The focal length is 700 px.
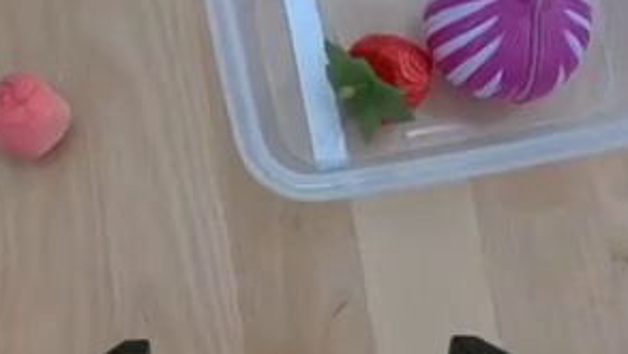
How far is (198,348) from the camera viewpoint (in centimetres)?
25.3

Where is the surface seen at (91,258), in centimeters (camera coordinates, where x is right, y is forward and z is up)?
(-8.5, 25.4, -3.1)

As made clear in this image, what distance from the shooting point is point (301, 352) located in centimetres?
25.7

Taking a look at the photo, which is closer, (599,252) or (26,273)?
(26,273)

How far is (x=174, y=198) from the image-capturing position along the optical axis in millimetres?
262

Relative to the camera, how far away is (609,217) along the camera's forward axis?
0.918ft

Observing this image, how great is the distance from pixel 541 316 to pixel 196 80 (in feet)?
0.523

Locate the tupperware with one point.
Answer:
(592,121)

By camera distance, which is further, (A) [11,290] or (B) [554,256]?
(B) [554,256]

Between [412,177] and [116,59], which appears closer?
[412,177]

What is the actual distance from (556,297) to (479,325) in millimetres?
31

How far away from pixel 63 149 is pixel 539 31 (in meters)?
0.175

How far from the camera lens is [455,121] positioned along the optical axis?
279mm

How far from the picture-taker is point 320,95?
27.5 centimetres

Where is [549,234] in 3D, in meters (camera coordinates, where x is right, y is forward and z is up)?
(0.089, 0.276, -0.023)

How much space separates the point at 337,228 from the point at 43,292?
0.114 m

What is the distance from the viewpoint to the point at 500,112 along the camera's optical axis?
28.2cm

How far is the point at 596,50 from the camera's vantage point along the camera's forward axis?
0.955ft
